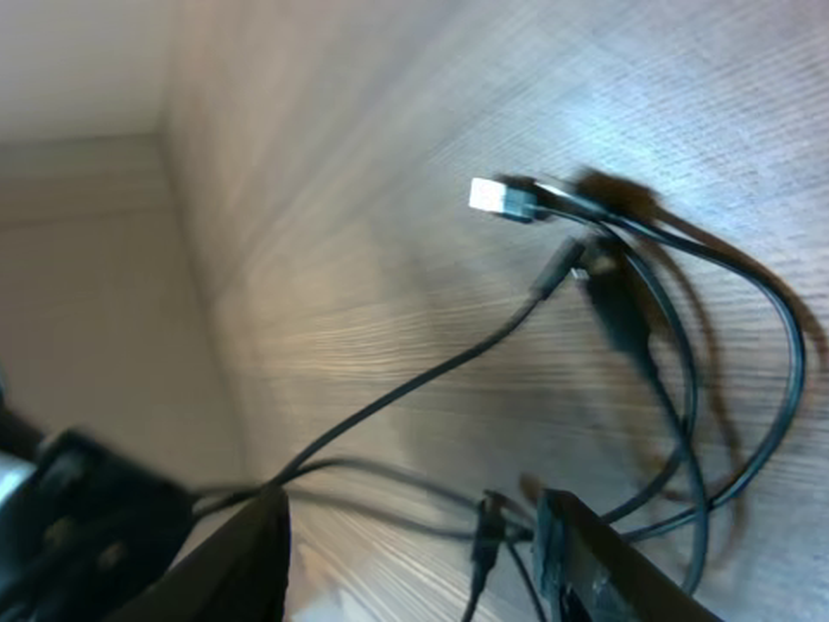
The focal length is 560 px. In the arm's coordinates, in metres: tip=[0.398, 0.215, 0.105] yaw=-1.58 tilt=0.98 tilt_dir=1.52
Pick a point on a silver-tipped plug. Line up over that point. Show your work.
Silver-tipped plug: pixel (493, 197)
Going straight down, the gripper lands at: (763, 351)
Offset right in the picture ~ -0.106 m
Offset up in the picture ~ 0.024 m
Picture right, in the arm's axes = (cos(yaw), sin(yaw)) = (cos(-1.58), sin(-1.58)) = (-0.009, -1.000)
Picture up, in the arm's axes = (-sin(yaw), cos(yaw)) = (1.000, -0.009)
Move = offset right * picture right + offset up * picture up = -0.106 * (-0.009, -1.000) + 0.024 * (1.000, -0.009) = (0.025, 0.106) m
Target = tip + move = (0.398, 0.215) + (0.025, 0.106) = (0.423, 0.321) m
Length of the move = sqrt(0.025**2 + 0.106**2) = 0.109 m
Lined up already (within 0.02 m)? 0.109 >= 0.02, so no
